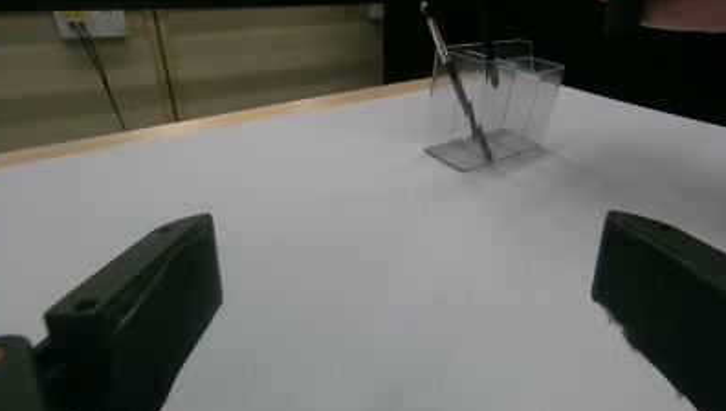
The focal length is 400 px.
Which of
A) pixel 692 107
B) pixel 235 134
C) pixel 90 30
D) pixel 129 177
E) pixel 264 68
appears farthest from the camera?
pixel 264 68

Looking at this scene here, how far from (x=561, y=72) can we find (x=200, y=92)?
1.35m

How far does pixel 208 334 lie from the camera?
203 mm

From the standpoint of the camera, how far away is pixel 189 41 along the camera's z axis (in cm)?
134.4

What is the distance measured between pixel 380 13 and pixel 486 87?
162.6cm

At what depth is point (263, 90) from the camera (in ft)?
5.23

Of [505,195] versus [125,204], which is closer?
[125,204]

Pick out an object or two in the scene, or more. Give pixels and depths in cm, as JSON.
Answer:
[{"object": "holder", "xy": [505, 111], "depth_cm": 35.7}]

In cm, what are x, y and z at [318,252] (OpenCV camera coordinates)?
(-2.9, 3.1, 26.2)

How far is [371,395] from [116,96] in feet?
4.65

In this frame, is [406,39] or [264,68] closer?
[406,39]

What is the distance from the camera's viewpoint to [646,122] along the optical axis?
0.52 meters

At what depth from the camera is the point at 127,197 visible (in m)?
0.31

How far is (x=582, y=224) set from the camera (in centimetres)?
30.3

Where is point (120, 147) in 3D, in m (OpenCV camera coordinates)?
(-0.230, -0.055, 0.376)

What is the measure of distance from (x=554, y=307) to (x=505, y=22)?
1072mm

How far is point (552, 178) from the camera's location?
0.36 meters

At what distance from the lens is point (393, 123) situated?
1.529 feet
